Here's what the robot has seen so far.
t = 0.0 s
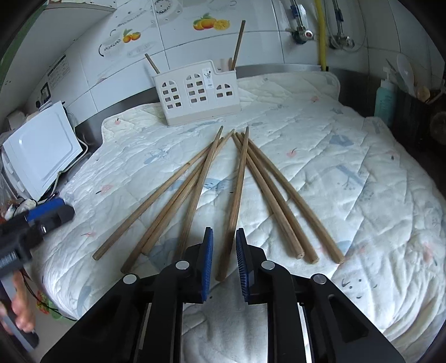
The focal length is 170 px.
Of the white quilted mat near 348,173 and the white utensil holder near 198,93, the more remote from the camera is the white utensil holder.
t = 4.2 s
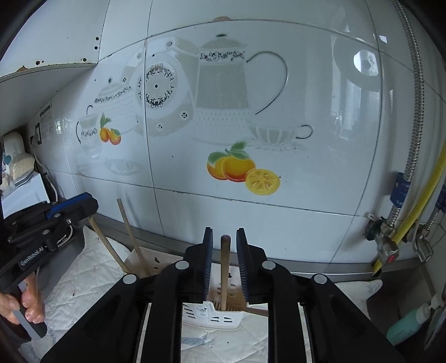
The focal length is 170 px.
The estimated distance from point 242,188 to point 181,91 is 16 centimeters.
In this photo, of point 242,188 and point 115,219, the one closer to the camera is point 242,188.
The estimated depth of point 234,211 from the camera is 26 centimeters.
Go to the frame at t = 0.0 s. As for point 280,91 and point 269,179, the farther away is point 280,91.
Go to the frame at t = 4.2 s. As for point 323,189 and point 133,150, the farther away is point 133,150.
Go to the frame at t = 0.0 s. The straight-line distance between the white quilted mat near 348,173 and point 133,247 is 25 centimeters.
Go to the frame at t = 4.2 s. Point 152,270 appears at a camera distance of 27 centimeters.
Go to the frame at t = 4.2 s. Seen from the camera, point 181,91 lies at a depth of 19 centimeters.
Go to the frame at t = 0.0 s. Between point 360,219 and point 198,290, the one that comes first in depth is point 198,290.
